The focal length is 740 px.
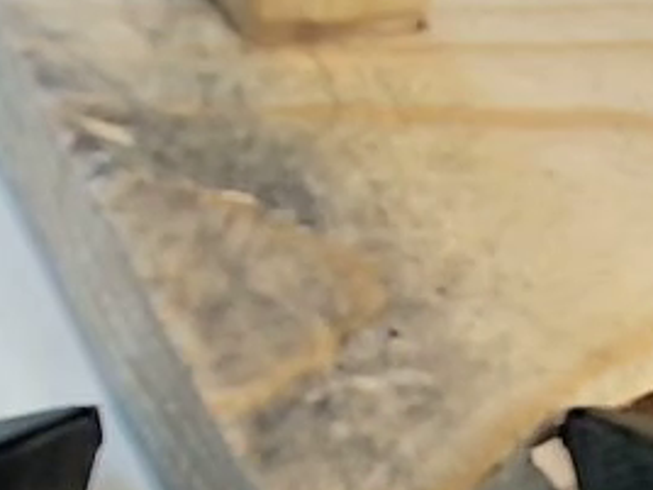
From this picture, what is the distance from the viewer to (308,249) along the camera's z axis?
0.107 meters

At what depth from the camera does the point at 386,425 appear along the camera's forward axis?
0.093m

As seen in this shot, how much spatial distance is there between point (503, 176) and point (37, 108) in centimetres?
7.5

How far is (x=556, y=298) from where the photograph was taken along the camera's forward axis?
11.8 centimetres

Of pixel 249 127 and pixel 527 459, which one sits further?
pixel 249 127

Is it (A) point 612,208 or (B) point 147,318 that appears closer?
(B) point 147,318

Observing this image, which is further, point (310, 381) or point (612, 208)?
point (612, 208)

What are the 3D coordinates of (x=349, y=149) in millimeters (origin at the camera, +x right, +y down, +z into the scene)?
(4, -14, 123)

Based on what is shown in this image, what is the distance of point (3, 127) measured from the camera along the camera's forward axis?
0.125m

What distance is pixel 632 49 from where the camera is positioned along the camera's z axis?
17.9 cm

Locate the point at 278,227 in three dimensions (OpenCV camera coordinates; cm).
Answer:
(-0.7, -0.2, 10.8)

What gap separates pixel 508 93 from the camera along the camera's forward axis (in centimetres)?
15.0

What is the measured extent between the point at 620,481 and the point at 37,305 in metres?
0.089

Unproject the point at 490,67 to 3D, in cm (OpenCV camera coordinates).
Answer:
(3.2, -3.3, 15.4)

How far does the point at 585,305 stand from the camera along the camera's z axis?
119 millimetres

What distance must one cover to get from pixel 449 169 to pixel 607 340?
38 mm

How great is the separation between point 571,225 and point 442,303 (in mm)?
35

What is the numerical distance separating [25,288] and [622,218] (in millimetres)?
103

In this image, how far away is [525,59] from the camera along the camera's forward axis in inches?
6.32

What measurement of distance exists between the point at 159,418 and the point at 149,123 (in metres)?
0.045

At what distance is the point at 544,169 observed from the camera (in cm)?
13.8
